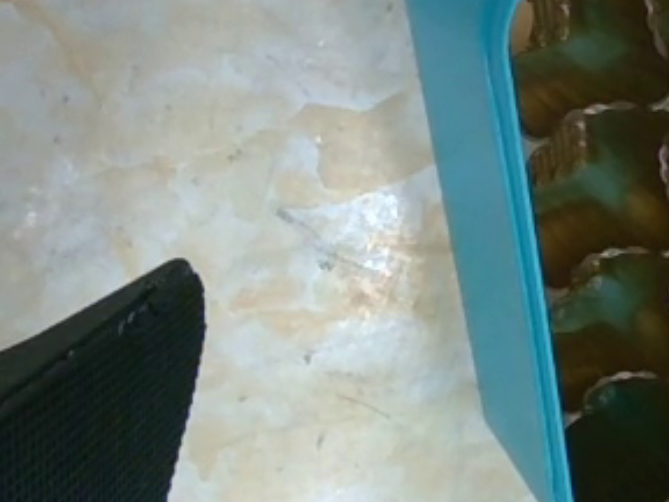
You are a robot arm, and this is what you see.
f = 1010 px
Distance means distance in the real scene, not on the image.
How distant is the spot at (340,68) from the spot at (649,261)? A rough figure will do.
Answer:
10 centimeters.
Distance from camera to the spot at (405,366) minus distance to the spot at (205,135): what is it? A rough figure will do.
Answer:
5 centimeters.
What's the depth of the spot at (549,212) in this frame? A rough figure will do.
Answer:
26 centimeters.
